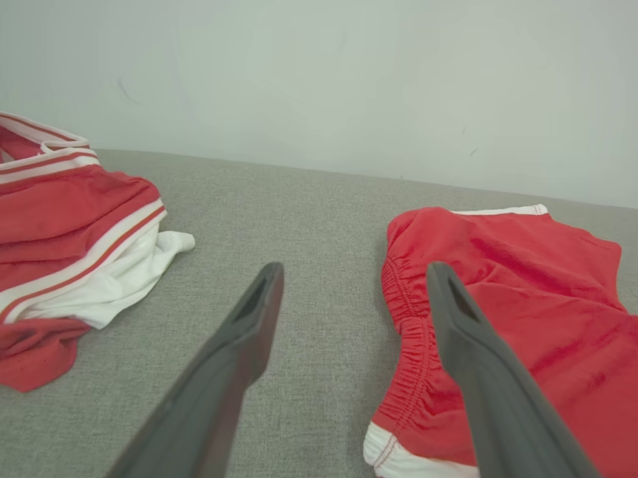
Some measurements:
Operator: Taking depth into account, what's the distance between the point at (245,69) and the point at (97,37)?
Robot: around 20.4 cm
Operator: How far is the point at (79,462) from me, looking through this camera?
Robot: around 18.1 cm
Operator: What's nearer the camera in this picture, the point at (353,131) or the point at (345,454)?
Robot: the point at (345,454)
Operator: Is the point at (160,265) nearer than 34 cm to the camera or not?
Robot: yes
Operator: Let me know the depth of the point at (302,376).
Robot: around 22.3 cm
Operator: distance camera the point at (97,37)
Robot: around 51.4 cm
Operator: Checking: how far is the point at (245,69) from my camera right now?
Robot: around 54.0 cm
